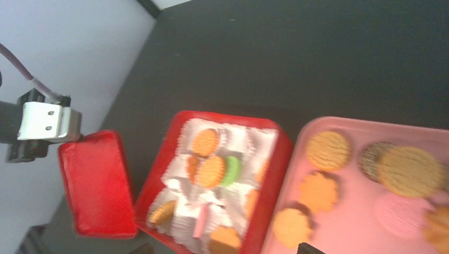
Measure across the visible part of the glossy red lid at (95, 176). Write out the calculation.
True span ≈ 18.1 cm
Edges: (87, 136), (108, 237)
Span in the image = sqrt((108 - 87)^2 + (237 - 136)^2) = 103 px
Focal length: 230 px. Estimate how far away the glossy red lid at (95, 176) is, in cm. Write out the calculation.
Depth = focal length * true span / span in the image = 230 * 18.1 / 103 = 40.4 cm
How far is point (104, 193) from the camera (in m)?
0.393
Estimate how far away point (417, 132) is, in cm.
23.0
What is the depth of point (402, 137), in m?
0.238
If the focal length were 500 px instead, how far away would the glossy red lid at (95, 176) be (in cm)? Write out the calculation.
Depth = focal length * true span / span in the image = 500 * 18.1 / 103 = 87.9 cm
